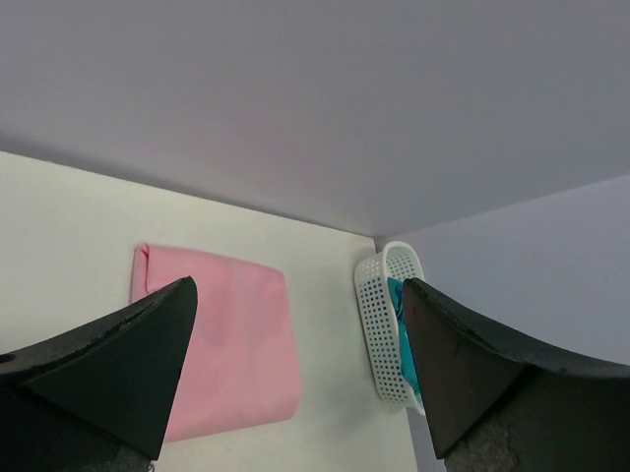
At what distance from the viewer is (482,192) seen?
717 mm

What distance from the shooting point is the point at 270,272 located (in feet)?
1.87

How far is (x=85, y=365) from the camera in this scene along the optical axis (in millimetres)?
77

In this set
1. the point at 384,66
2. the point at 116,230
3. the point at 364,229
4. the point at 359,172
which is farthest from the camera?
the point at 364,229

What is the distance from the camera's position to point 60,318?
342mm

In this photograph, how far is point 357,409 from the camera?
718 millimetres

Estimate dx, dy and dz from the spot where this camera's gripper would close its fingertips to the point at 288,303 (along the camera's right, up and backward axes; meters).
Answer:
(-0.033, -0.084, -0.472)

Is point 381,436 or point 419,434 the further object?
point 419,434

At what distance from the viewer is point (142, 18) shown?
23.0 centimetres

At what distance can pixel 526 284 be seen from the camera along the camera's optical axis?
0.83 m

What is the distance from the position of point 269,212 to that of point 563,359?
0.58m

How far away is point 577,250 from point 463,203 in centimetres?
25.7

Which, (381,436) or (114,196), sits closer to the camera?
(114,196)

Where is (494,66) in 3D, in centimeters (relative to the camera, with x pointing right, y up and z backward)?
(15.6, 15.0, -32.9)

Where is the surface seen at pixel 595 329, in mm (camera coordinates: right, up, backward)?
(560, -178, -759)

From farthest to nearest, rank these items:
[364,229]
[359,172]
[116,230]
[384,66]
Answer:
[364,229] → [359,172] → [116,230] → [384,66]

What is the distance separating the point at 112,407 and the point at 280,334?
1.518 ft

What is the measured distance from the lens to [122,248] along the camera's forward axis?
1.336 feet

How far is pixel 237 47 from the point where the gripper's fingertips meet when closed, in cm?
19.6

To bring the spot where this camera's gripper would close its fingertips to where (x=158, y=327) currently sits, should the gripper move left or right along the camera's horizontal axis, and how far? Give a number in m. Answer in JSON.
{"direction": "left", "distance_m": 0.040}

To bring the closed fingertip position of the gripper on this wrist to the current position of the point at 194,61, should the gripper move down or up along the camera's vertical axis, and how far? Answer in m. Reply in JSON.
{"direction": "up", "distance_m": 0.145}

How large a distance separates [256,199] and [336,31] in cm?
33.7

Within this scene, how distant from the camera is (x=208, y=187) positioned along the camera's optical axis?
1.652 ft

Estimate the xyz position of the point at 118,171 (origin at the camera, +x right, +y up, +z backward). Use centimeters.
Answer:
(-21.4, 7.6, -42.4)

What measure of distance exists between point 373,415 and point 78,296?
0.60 m

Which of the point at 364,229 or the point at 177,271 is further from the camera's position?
the point at 364,229

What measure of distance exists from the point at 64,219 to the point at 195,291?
0.957 ft
